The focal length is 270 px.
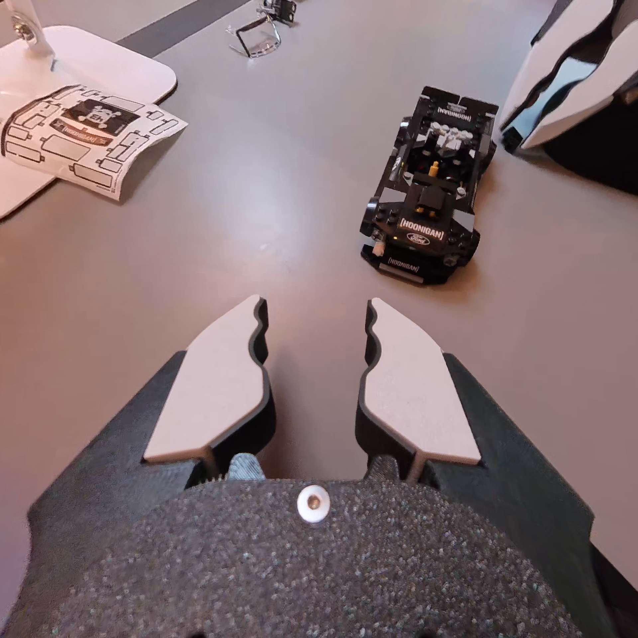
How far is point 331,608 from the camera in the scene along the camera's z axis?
38 mm

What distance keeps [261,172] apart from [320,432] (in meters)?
0.21

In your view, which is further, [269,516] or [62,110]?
[62,110]

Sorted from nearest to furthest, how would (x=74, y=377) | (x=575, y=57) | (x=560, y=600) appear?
(x=560, y=600) < (x=74, y=377) < (x=575, y=57)

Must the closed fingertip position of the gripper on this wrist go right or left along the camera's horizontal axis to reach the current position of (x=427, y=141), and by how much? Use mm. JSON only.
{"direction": "right", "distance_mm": 82}

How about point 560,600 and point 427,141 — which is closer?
point 560,600

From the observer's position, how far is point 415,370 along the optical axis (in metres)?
0.08

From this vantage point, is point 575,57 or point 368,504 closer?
point 368,504

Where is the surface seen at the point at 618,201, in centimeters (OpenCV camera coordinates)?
(25.9, -10.1, 23.2)

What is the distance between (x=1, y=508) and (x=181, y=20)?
46.4 cm

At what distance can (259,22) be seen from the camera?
0.28 m

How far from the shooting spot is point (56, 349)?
0.530ft

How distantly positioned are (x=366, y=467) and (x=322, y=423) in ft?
0.11

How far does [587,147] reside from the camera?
0.763ft

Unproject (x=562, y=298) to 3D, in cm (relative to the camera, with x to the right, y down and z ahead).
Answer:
(17.6, -1.5, 19.3)

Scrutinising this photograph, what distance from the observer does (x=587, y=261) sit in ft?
0.68

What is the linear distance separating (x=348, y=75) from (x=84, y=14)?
0.991ft

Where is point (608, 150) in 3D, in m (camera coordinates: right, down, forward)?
(0.248, -0.144, 0.229)

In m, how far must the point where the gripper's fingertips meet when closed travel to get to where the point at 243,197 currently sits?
0.13

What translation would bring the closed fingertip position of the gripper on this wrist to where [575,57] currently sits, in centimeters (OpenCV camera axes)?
(22.7, -22.1, 9.3)

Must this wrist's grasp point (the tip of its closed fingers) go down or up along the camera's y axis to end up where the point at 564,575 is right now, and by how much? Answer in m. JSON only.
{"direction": "down", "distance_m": 0.052}

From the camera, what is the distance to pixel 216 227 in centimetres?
20.1

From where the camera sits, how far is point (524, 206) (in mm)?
225

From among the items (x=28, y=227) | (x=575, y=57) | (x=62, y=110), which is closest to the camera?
(x=28, y=227)

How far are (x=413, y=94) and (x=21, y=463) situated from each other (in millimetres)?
418

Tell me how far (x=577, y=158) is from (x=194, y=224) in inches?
13.03

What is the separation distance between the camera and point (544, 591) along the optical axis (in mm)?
40
